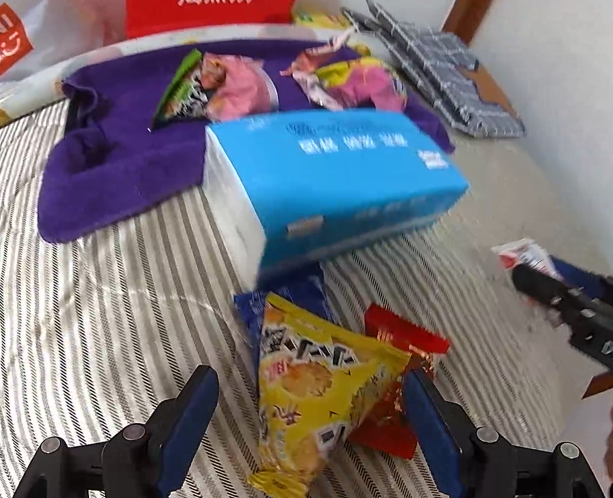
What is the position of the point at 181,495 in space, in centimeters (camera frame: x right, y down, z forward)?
(-6.0, 11.2, 10.2)

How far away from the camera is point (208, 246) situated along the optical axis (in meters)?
0.18

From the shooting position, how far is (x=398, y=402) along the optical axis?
0.446 feet

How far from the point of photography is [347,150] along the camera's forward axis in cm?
16.6

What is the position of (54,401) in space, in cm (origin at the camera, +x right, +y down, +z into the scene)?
(-13.4, 7.3, 10.7)

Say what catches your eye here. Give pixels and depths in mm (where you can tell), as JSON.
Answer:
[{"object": "yellow snack packet", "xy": [315, 391], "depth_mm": 111}, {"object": "red packet", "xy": [390, 437], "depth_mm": 132}, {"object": "dark blue wrapper", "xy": [289, 295]}]

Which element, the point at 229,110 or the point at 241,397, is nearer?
the point at 241,397

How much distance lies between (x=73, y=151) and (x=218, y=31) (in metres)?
0.24

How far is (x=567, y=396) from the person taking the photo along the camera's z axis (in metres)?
0.18

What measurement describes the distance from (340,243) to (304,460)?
114 millimetres

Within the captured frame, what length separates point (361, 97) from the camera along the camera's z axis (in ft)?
0.78

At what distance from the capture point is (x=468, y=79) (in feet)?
1.50

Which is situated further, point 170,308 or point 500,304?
point 500,304

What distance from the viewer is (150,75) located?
272 mm

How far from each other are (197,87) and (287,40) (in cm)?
19.4

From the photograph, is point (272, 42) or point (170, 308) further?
point (272, 42)

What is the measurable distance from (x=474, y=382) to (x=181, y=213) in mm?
223

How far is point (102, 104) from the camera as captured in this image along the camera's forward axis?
0.23 metres
